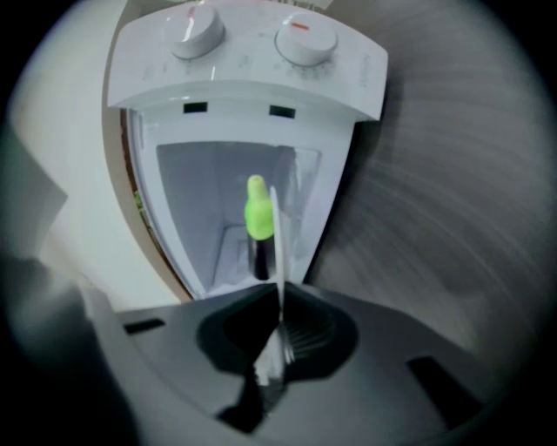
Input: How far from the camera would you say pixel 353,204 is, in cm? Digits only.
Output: 15.0
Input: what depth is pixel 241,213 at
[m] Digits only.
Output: 0.436
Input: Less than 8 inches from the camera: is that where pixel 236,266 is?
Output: No
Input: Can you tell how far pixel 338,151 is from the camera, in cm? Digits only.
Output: 13.2
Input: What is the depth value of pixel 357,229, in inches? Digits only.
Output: 5.7
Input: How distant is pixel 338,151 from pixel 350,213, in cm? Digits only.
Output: 7.8
